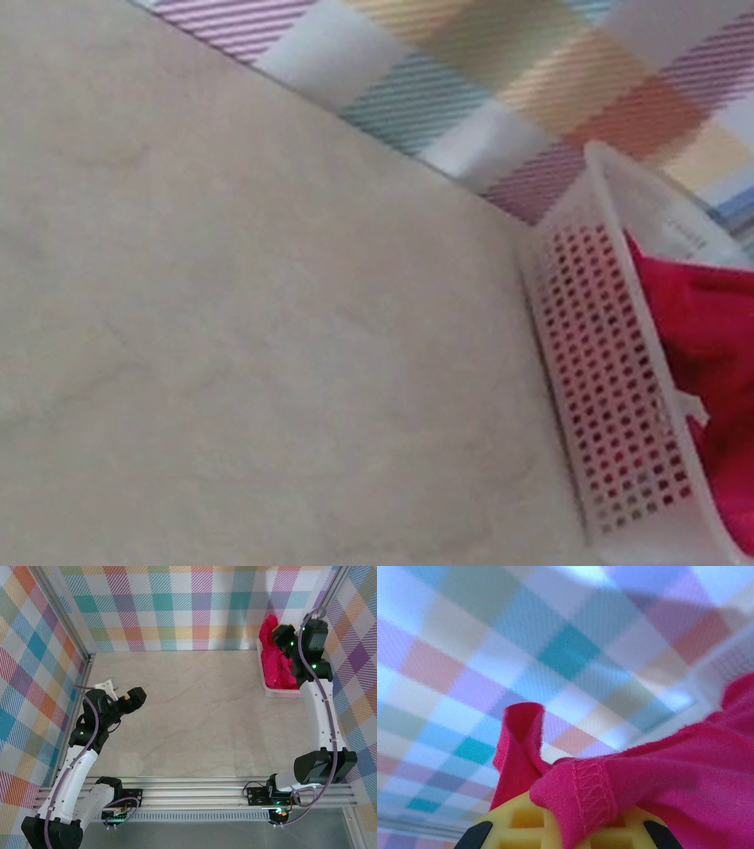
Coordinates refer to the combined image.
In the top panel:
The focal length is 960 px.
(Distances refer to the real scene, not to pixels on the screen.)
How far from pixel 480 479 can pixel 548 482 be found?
0.273 feet

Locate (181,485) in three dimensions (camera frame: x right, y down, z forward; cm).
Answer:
(-9.2, 9.5, 44.0)

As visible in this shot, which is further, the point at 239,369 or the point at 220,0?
the point at 220,0

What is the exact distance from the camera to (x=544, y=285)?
0.79 meters

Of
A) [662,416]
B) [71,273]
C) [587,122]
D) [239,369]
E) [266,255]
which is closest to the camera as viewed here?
[71,273]

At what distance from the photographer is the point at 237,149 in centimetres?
61.0

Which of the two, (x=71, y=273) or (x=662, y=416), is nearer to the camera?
(x=71, y=273)

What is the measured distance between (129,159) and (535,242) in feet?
1.29

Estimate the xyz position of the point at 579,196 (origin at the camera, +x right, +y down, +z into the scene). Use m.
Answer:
(0.153, -0.067, 0.774)

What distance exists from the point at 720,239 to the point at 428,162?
11.52 inches

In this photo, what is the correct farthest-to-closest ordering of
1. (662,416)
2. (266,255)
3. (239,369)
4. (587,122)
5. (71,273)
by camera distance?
(587,122)
(662,416)
(266,255)
(239,369)
(71,273)

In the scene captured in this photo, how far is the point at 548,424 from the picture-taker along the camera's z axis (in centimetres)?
73.8

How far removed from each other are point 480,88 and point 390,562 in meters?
0.37

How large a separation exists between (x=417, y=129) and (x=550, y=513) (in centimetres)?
30.4

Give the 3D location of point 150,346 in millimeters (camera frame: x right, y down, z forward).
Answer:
(-114, 32, 468)

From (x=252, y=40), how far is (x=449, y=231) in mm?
221

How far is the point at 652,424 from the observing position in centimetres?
65.5

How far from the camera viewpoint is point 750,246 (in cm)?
95.6

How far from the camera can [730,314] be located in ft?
2.17

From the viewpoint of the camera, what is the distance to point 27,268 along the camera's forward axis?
43.3cm

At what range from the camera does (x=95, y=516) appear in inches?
15.56

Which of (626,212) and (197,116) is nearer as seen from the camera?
(197,116)

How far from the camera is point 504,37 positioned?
70.2 cm
